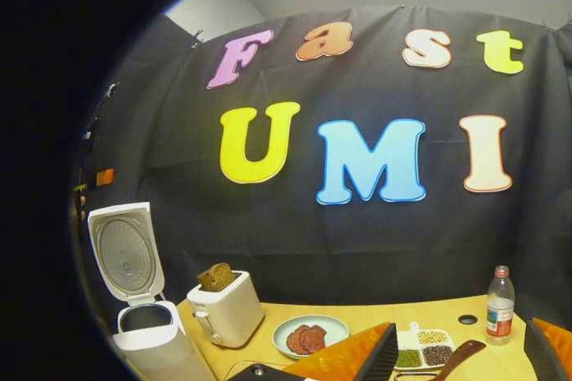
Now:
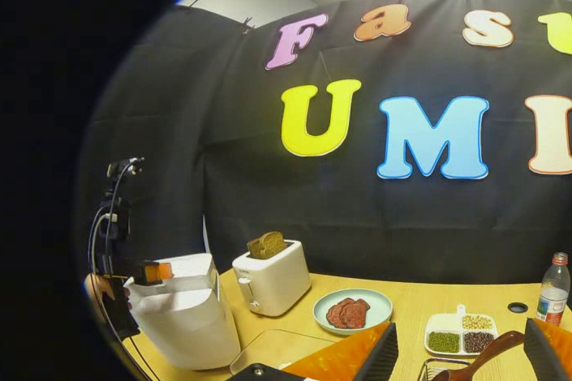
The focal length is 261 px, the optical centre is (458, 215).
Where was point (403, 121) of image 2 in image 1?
[341, 145]
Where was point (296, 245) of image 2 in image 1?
[244, 275]
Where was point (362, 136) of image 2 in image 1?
[301, 161]
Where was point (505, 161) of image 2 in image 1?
[442, 182]
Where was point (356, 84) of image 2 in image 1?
[295, 107]
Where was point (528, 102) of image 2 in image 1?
[463, 122]
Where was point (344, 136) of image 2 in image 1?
[283, 161]
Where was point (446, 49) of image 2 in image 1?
[385, 70]
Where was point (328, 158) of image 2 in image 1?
[267, 185]
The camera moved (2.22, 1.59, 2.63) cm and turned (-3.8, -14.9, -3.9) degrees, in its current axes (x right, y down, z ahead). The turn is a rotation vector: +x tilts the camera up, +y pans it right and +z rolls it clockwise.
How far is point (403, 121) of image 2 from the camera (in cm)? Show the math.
Same point in image 1: (341, 145)
Lens distortion: too large to triangulate
Estimated depth ≈ 76.2 cm
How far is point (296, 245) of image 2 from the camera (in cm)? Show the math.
Same point in image 1: (244, 275)
Lens distortion: too large to triangulate
Estimated depth ≈ 62.1 cm
